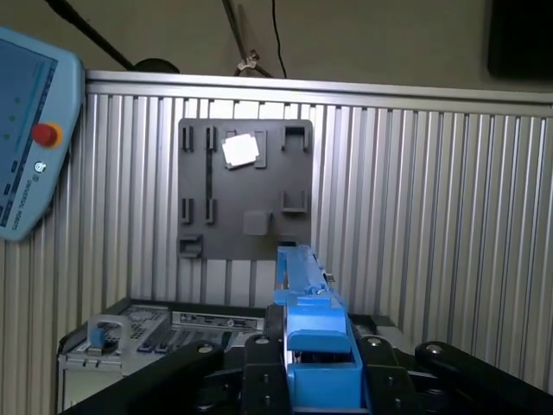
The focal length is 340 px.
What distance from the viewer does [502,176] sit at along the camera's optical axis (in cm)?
53.5

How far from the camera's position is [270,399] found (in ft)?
0.276

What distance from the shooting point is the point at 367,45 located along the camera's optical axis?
1.323 m

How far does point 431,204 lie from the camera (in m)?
0.539

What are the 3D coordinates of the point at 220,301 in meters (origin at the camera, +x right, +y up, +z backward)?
(-0.086, -0.139, -0.536)

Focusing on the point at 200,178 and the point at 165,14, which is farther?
the point at 165,14

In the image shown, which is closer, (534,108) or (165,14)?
(534,108)

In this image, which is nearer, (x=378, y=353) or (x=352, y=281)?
(x=378, y=353)

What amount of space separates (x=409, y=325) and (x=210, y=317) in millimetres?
313

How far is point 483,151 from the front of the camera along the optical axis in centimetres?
53.6

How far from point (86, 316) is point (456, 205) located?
2.007 ft

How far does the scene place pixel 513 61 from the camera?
128.5 centimetres

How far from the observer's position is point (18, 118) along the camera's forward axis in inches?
19.62

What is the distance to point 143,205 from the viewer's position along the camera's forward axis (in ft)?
1.742

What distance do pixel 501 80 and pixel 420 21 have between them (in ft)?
1.282

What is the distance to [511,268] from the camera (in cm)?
53.6

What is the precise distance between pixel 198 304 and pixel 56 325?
23.5 cm

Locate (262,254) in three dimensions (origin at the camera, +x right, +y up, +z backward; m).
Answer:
(-0.021, -0.065, -0.526)

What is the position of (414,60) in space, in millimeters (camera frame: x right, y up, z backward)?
(540, 595, -1326)

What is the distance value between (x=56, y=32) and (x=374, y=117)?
136.0 cm

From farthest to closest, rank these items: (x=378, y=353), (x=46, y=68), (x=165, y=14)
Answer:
(x=165, y=14) → (x=46, y=68) → (x=378, y=353)

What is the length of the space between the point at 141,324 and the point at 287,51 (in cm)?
117.3

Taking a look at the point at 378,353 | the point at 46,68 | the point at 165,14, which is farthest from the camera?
the point at 165,14
